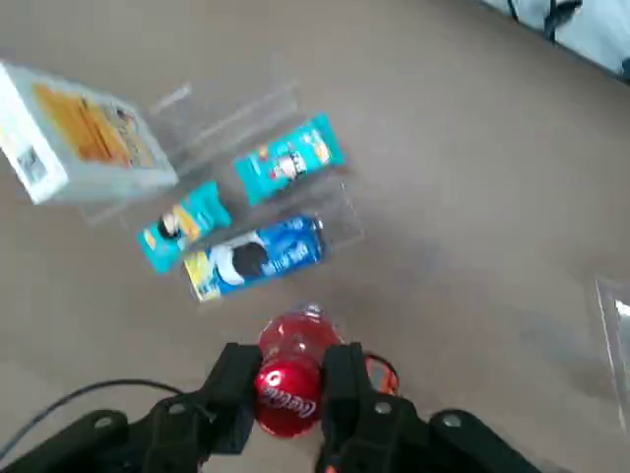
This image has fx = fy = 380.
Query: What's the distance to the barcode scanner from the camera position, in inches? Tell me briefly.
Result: I can't spot any barcode scanner.
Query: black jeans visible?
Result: No
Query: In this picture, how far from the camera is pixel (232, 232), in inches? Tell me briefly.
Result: The camera is separated from pixel (232, 232) by 20.8 inches.
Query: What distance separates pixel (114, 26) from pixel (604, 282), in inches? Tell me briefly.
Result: A straight line from pixel (114, 26) to pixel (604, 282) would be 31.0 inches long.
